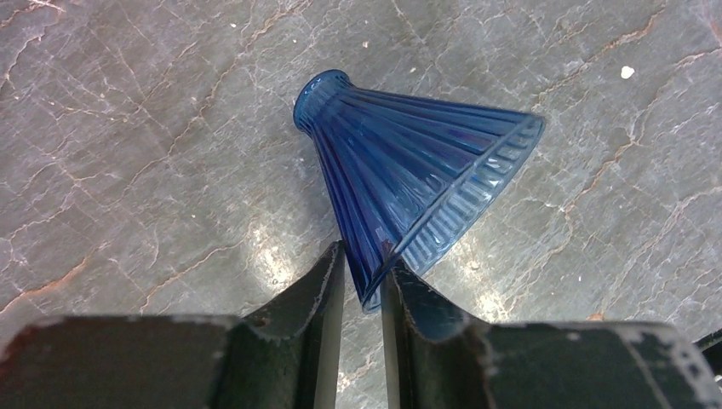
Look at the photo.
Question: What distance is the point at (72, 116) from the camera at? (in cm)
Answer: 16.9

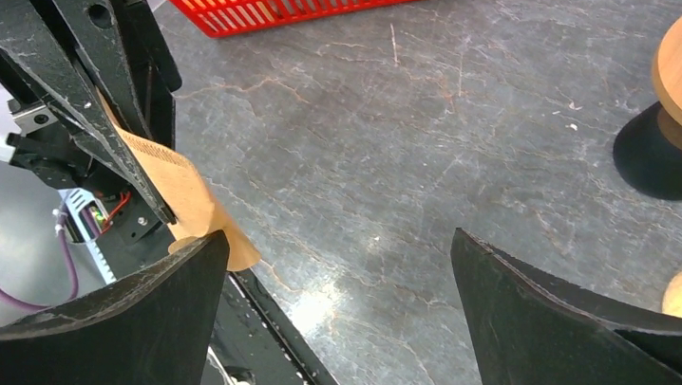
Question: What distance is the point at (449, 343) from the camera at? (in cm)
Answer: 37.7

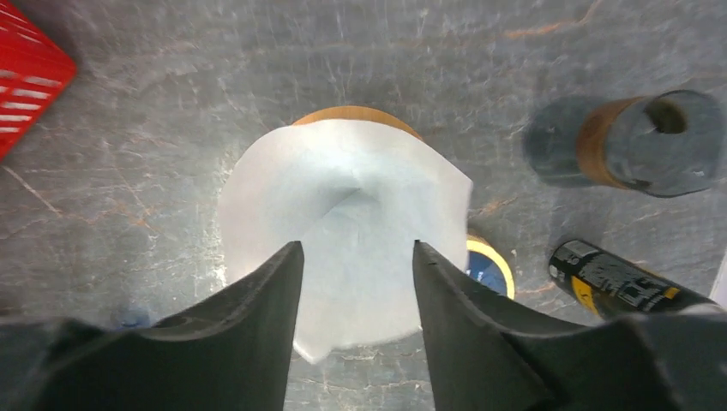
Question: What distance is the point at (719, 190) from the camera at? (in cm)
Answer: 38.7

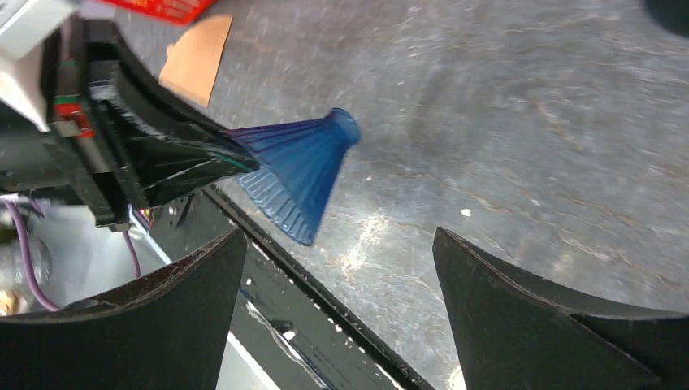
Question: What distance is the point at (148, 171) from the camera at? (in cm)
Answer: 20.8

